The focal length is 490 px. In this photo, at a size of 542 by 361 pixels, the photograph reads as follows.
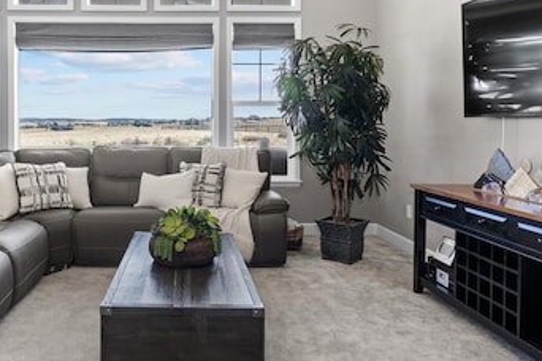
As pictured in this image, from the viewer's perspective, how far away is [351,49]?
4294mm

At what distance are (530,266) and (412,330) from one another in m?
0.73

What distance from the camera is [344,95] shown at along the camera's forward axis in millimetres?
4270

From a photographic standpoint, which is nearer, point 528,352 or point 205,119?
point 528,352

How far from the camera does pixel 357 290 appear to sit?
3.76 m

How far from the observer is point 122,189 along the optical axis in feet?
14.4

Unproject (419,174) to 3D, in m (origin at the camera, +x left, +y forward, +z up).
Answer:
(-1.28, 4.74, 0.08)

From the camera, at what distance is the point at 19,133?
16.0 ft

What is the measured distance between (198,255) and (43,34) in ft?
11.3

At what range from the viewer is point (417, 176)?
4.76 metres

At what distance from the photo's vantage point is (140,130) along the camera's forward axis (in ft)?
17.0

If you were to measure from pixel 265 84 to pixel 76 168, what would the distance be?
2229 millimetres

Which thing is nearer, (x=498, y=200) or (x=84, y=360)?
(x=84, y=360)

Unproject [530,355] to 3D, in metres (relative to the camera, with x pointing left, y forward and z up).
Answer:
(-1.20, 2.75, -0.82)

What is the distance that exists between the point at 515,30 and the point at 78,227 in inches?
132

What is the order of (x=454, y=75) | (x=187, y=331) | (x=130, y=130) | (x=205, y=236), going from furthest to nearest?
(x=130, y=130), (x=454, y=75), (x=205, y=236), (x=187, y=331)

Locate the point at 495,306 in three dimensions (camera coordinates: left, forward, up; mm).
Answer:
(-1166, 3011, -655)

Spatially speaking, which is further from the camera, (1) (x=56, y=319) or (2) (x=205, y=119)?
(2) (x=205, y=119)

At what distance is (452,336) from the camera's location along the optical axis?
309 cm

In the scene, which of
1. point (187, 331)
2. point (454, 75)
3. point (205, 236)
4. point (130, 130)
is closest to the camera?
point (187, 331)

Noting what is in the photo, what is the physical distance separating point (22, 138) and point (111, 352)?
3730 mm

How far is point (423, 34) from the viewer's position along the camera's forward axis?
4545 mm

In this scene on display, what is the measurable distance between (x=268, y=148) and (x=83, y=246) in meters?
2.26
